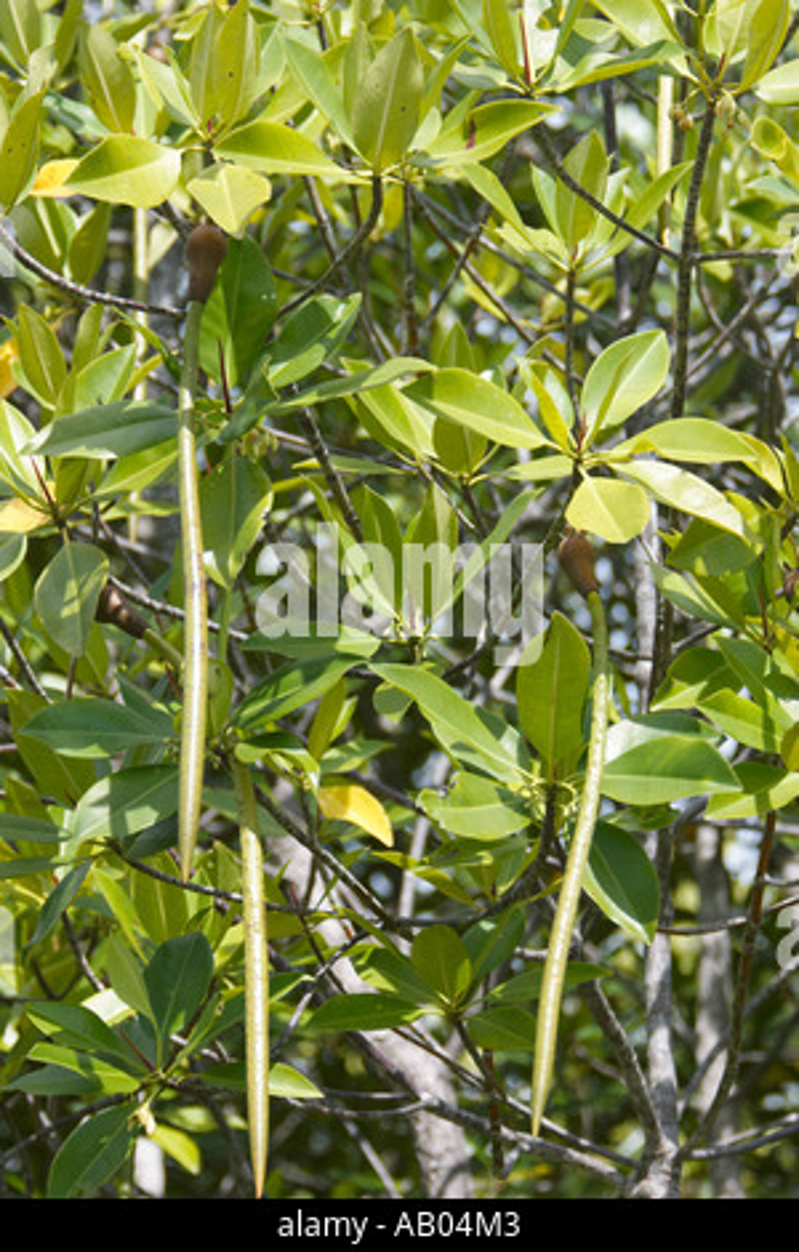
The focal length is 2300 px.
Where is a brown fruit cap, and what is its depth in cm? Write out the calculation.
Pixel: (203, 259)
Opposite edges: (198, 299), (209, 225)
Apparent span = sqrt((209 - 198)**2 + (299 - 225)**2) = 75 px
Real span ~ 5.6 cm
Distance from the camera = focal length * real span / apparent span = 2300 * 5.6 / 75 = 171.7 cm
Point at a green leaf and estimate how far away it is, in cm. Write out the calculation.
Pixel: (555, 696)
Opposite edges: (552, 781), (555, 614)
Apparent span = sqrt((555 - 552)**2 + (781 - 614)**2) = 167 px
Real span ~ 12.2 cm
Distance from the camera = focal length * real span / apparent span = 2300 * 12.2 / 167 = 168.0 cm
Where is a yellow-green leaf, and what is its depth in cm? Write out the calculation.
Pixel: (126, 171)
Opposite edges: (70, 174), (179, 169)
Apparent span = sqrt((179 - 70)**2 + (174 - 169)**2) = 109 px
Real span ~ 7.7 cm
Distance from the camera = focal length * real span / apparent span = 2300 * 7.7 / 109 = 162.5 cm
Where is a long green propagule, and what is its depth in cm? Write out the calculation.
Pixel: (190, 528)
Opposite edges: (185, 875), (201, 225)
Apparent span = sqrt((201 - 185)**2 + (875 - 225)**2) = 650 px
Real span ~ 44.4 cm
Distance from the camera = focal length * real span / apparent span = 2300 * 44.4 / 650 = 157.1 cm
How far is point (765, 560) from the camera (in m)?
1.738
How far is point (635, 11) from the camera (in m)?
1.827
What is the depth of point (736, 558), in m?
1.767
